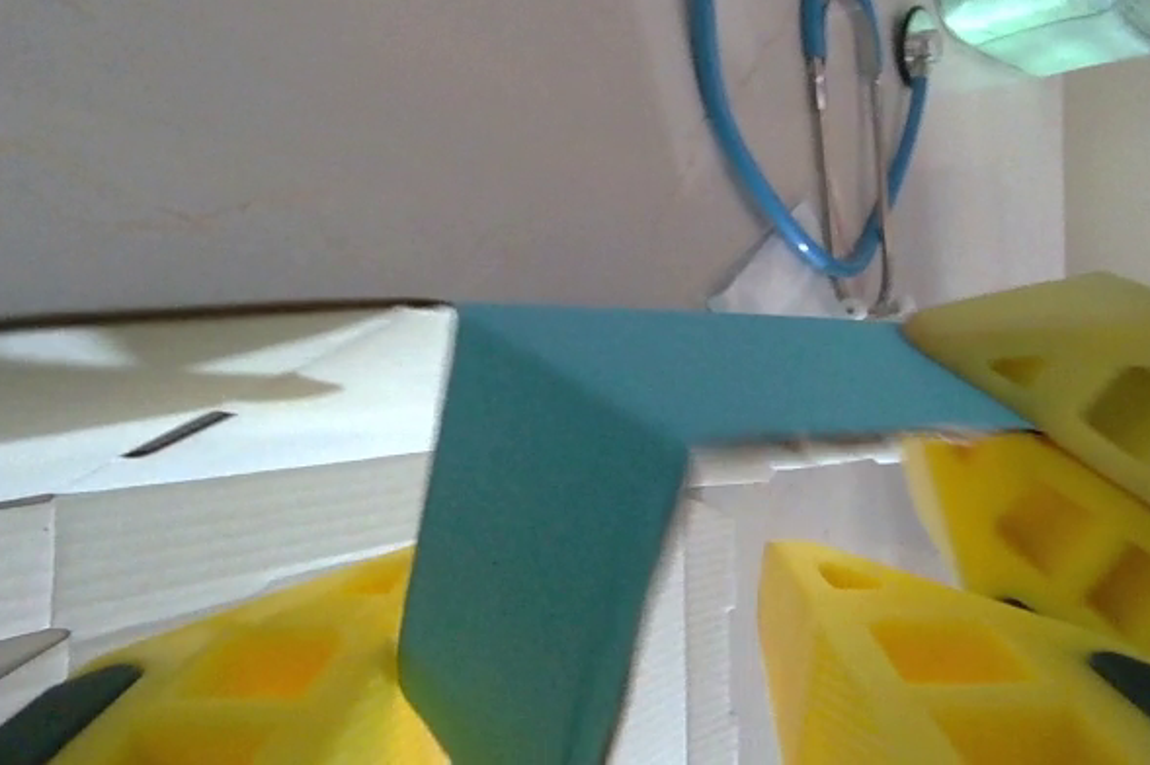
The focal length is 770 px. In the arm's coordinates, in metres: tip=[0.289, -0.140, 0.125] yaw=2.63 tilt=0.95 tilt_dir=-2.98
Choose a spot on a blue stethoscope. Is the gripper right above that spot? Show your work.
Blue stethoscope: at (916, 41)
Where the gripper would land: (242, 487)
Error right in the picture: about 0.363 m
Error up in the picture: about 0.204 m
Picture right, in the arm's axes = (cos(yaw), sin(yaw)) = (cos(2.63), sin(2.63)) = (-0.872, 0.490)
Picture up, in the arm's axes = (-sin(yaw), cos(yaw)) = (-0.490, -0.872)
Move = error right * picture right + error up * picture up = 0.363 * (-0.872, 0.490) + 0.204 * (-0.490, -0.872) = (-0.416, 0.000) m
Goal = tip + move = (0.289, -0.140) + (-0.416, 0.000) = (-0.127, -0.140) m
Length of the move = sqrt((-0.416)^2 + 0.000^2) = 0.416 m
Lined up (within 0.02 m)? 0.416 >= 0.02, so no
